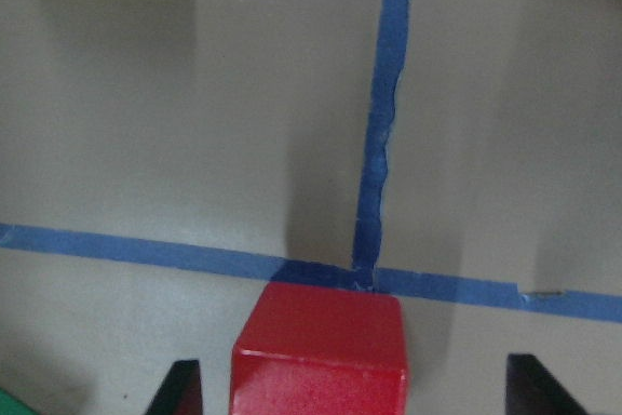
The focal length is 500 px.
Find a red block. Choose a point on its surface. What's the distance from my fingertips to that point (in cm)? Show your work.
Where the fingertips would meet: at (350, 368), depth: about 16.0 cm
Red block: at (319, 357), depth: about 14.0 cm
Ahead = object depth - fingertip depth = 14.0 - 16.0 = -2.0 cm
Right of the fingertips: about -1.0 cm
Down from the fingertips: about -1.0 cm
Total distance = sqrt(ahead^2 + right^2 + down^2) = sqrt((-2.0)^2 + (-1.0)^2 + (-1.0)^2) = 2.4 cm
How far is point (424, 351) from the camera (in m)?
0.185
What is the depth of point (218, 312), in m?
0.191
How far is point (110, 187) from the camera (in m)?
0.186
